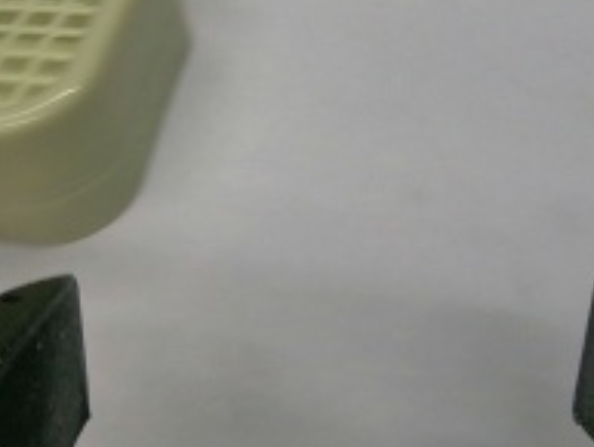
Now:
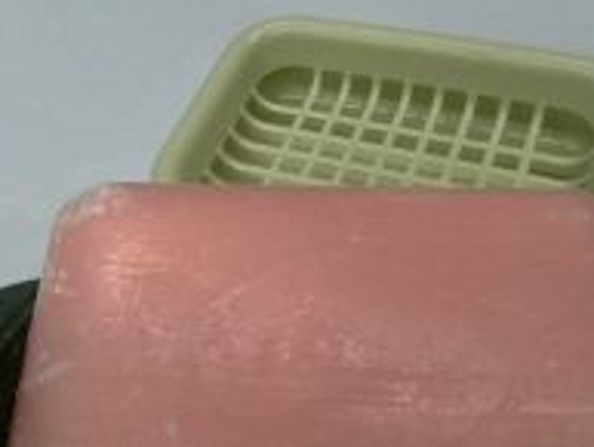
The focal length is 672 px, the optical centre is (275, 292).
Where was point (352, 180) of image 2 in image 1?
out of view
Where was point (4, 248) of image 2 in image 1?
out of view
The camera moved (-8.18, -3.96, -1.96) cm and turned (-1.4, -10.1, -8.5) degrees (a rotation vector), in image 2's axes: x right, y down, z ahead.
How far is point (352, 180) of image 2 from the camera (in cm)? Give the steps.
Same point in image 1: out of view, so can't triangulate
Depth by eye ≈ 20.1 cm
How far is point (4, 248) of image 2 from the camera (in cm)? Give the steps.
Same point in image 1: out of view, so can't triangulate
Depth by eye ≈ 22.0 cm
